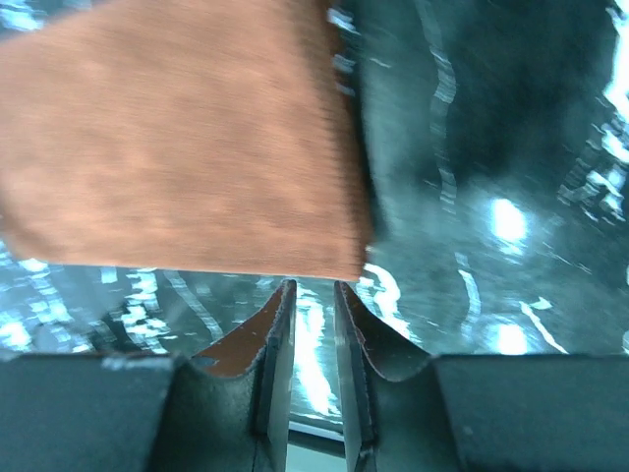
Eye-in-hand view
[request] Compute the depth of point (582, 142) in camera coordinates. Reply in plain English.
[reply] The depth is 14.2 centimeters.
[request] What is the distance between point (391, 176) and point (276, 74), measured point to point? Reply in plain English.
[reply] About 6.7 centimeters, straight-line.
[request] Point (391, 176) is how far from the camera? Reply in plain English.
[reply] It's 17.9 centimeters away.
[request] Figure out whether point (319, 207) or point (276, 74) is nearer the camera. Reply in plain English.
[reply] Looks like point (276, 74).
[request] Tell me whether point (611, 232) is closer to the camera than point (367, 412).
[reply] no
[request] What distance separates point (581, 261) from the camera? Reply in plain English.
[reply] That's 16.3 centimeters.
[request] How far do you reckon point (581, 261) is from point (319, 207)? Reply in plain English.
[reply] 11.6 centimeters or so.
